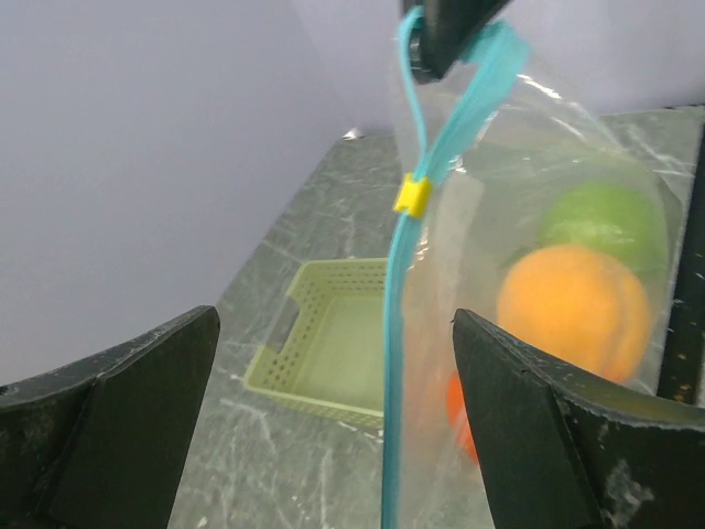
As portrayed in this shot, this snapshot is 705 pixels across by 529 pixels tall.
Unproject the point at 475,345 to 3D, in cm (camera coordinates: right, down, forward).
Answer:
(3.7, 2.3, 12.9)

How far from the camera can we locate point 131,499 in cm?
9.6

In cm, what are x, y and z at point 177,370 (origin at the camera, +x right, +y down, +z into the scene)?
(-4.8, 2.9, 12.0)

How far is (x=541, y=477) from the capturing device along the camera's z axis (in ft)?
0.282

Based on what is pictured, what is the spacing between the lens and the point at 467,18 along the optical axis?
0.565ft

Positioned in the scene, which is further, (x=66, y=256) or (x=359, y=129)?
(x=359, y=129)

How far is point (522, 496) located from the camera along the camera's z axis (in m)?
0.095

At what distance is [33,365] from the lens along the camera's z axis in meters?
0.611

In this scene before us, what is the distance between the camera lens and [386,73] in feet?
2.913

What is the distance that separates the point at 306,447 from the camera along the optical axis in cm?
54.4

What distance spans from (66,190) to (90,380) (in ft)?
2.128

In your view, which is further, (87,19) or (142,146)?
(142,146)

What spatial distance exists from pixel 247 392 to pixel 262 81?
589 mm

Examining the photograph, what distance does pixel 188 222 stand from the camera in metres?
0.771

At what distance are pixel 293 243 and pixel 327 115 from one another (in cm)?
34.6

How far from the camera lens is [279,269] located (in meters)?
0.815

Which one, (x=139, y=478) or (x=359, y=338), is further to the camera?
(x=359, y=338)

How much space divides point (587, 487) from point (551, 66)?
2.553 feet

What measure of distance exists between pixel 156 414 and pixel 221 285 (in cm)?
77.0

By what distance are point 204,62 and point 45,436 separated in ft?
2.617

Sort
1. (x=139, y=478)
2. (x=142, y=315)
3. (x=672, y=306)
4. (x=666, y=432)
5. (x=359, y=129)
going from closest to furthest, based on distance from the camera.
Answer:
(x=666, y=432)
(x=139, y=478)
(x=672, y=306)
(x=142, y=315)
(x=359, y=129)

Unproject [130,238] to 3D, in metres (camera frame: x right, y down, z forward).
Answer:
(-0.357, -0.047, 0.692)

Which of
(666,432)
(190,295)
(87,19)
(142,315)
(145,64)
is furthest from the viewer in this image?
(190,295)
